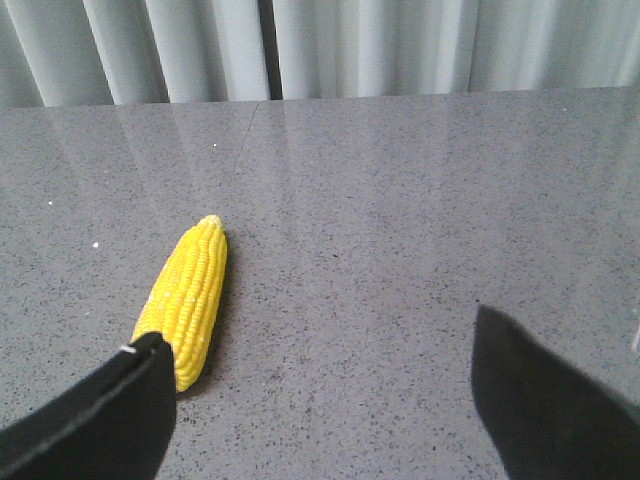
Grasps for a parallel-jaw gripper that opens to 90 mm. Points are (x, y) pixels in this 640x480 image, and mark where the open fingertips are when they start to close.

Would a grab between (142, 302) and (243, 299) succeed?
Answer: Yes

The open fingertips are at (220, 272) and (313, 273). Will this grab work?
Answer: No

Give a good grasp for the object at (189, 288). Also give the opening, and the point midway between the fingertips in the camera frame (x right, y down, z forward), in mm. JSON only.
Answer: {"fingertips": [[143, 293], [250, 295]], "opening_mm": 87, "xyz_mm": [-95, 52, 389]}

